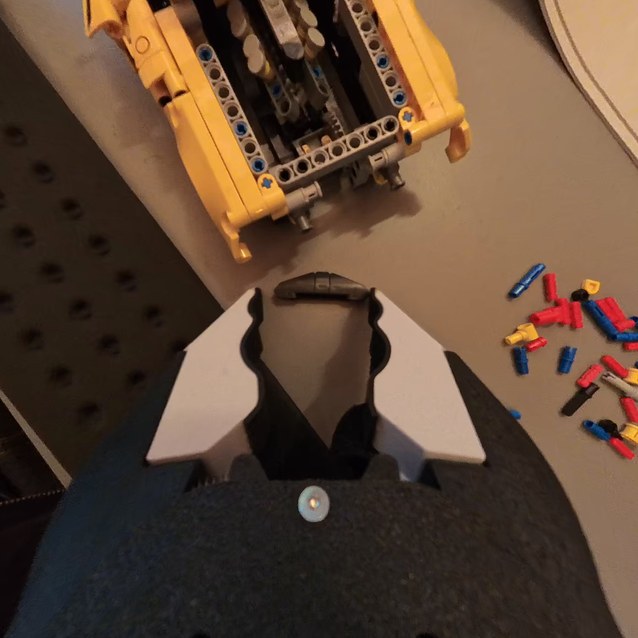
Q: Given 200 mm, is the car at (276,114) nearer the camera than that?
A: yep
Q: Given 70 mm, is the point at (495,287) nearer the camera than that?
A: nope
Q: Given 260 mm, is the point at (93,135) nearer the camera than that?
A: yep
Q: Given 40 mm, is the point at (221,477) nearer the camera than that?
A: nope
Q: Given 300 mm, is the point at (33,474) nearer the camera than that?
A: yep
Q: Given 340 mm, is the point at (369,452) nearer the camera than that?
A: yep
